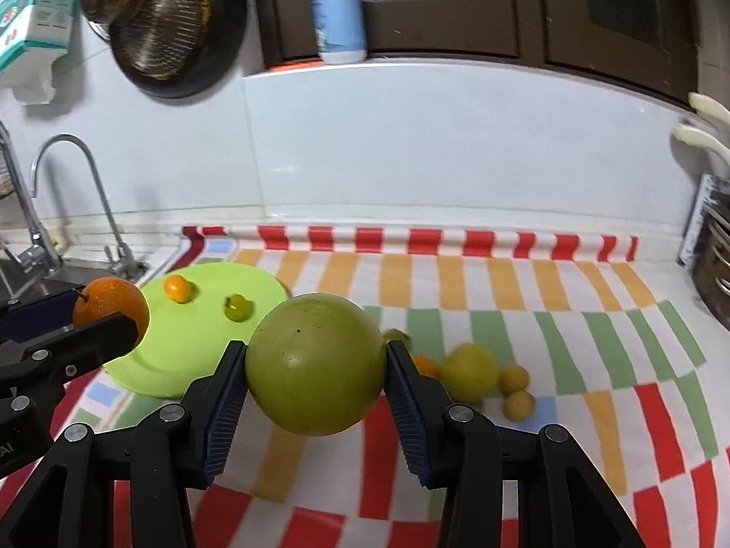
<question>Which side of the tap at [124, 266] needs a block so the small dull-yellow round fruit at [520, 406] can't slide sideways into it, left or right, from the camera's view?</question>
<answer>right</answer>
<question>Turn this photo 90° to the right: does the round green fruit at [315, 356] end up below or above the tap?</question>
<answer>below</answer>
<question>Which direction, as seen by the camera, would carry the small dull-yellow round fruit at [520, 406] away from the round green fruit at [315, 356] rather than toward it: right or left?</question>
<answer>right</answer>
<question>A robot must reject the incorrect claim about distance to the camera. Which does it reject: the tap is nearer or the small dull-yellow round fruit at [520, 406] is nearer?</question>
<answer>the tap is nearer</answer>
